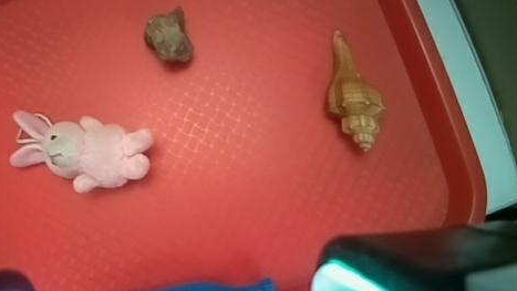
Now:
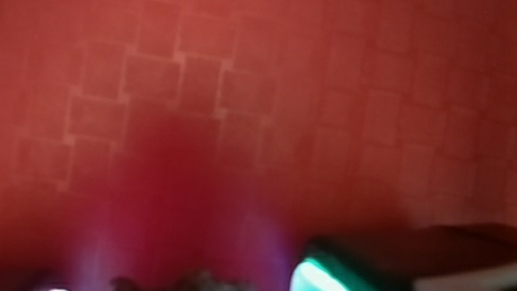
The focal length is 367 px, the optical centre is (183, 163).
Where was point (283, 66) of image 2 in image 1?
[225, 25]
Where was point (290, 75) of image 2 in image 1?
[226, 28]
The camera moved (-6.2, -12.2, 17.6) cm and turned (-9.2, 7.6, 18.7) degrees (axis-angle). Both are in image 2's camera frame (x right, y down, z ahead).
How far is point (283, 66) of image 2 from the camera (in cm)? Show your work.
Same point in image 1: (225, 25)
Lens distortion: small
Without the rotation = (225, 25) rotated by (9.2, -7.6, -18.7) degrees = (118, -45)
Disparity in x = 118 - 283 = -165 px
Pixels from centre = 118 - 183 = -65 px
Depth = (focal length * move right - pixels from centre * move ahead) / disparity = (367 * (-6.2) - (-65) * 17.6) / (-165) = (-2275.4 - (-1144)) / (-165) = -1131.4 / (-165) = 6.9 cm
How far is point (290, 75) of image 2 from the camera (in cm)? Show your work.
Same point in image 1: (226, 28)
Lens distortion: small
Without the rotation = (226, 28) rotated by (9.2, -7.6, -18.7) degrees = (120, -42)
Disparity in x = 120 - 290 = -170 px
Pixels from centre = 120 - 183 = -63 px
Depth = (focal length * move right - pixels from centre * move ahead) / disparity = (367 * (-6.2) - (-63) * 17.6) / (-170) = (-2275.4 - (-1108.8)) / (-170) = -1166.6 / (-170) = 6.9 cm
